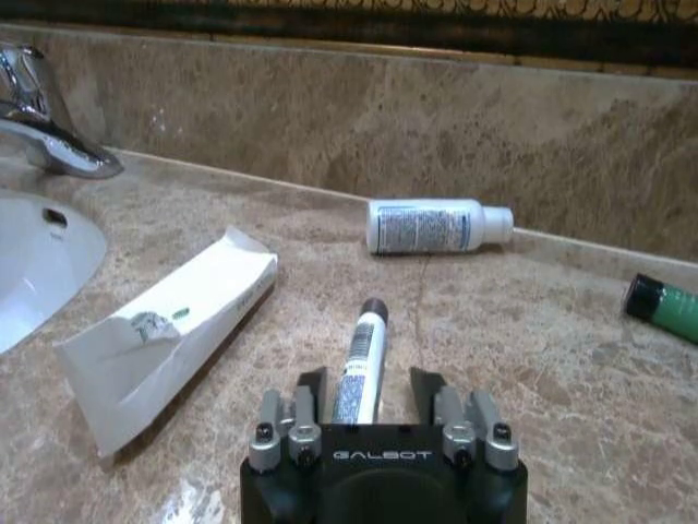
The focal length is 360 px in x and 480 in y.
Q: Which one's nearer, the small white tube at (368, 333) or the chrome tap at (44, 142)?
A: small white tube
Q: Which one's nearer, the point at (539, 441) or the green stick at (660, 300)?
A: point at (539, 441)
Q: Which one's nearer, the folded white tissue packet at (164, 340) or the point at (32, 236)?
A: folded white tissue packet at (164, 340)
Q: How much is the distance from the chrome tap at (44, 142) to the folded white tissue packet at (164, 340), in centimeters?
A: 40.1
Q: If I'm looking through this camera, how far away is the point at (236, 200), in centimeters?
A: 42.4
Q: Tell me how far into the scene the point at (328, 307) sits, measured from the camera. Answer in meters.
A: 0.285
